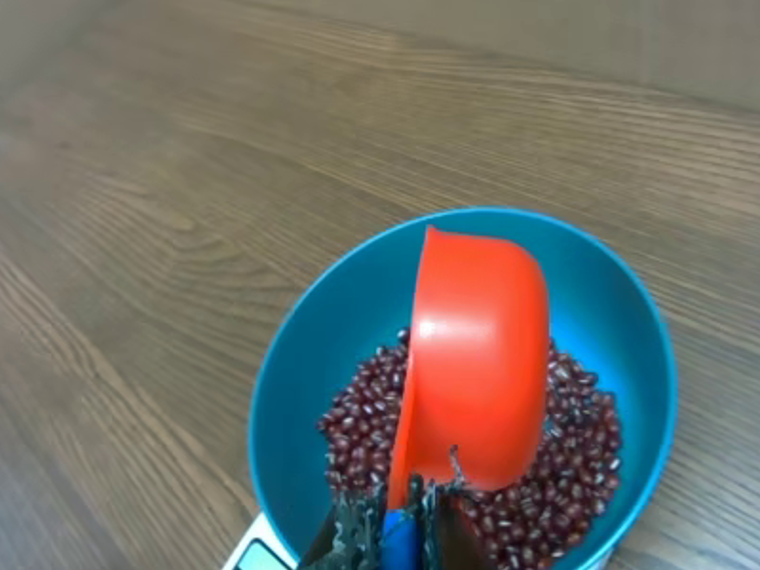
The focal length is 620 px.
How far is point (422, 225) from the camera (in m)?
0.283
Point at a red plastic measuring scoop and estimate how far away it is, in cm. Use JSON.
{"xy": [481, 322], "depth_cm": 12.6}
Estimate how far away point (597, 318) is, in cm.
27.0
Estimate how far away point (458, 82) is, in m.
0.500
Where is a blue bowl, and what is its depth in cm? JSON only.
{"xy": [350, 312], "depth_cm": 29.9}
